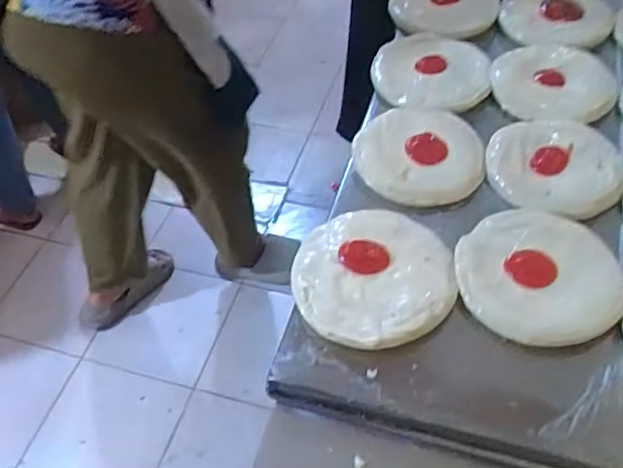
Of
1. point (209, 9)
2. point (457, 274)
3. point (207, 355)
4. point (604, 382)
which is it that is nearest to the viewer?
point (604, 382)

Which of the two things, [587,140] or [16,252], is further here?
[16,252]

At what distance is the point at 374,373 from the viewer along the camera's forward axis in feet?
1.688

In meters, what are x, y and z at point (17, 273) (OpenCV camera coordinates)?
(-0.804, 0.109, 1.614)

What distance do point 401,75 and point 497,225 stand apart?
271mm

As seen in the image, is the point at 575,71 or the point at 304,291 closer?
the point at 304,291

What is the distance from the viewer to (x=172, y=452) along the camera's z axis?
1.272m

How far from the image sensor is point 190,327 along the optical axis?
147.4 centimetres

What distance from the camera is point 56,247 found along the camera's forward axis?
1.647 m

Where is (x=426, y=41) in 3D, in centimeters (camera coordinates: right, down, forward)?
(15.7, -26.2, 80.3)

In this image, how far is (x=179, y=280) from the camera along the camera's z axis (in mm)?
1556

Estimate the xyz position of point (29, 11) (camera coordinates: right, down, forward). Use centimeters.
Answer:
(-37.1, -29.3, 77.7)

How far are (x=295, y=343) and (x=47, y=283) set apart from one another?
124.1 cm

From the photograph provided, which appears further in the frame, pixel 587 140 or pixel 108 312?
pixel 108 312

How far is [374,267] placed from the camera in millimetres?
567

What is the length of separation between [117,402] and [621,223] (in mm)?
1139

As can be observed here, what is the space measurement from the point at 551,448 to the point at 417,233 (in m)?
0.230

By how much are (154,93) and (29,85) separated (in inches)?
33.69

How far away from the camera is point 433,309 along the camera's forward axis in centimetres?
53.5

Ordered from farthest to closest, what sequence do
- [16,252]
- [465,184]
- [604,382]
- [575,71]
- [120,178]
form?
1. [16,252]
2. [120,178]
3. [575,71]
4. [465,184]
5. [604,382]

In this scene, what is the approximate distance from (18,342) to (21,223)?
16.80 inches

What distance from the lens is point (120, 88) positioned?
34.92 inches

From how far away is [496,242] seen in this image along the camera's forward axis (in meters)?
0.583
